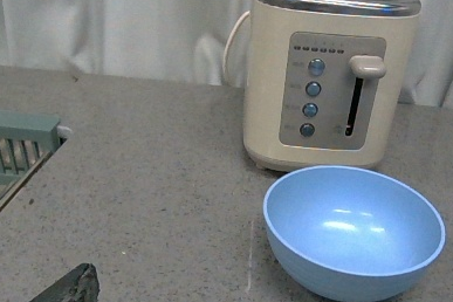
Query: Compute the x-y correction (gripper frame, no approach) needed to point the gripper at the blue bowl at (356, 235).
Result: right: 90 mm, down: 170 mm
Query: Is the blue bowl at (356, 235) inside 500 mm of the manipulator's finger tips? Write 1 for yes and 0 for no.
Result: 1
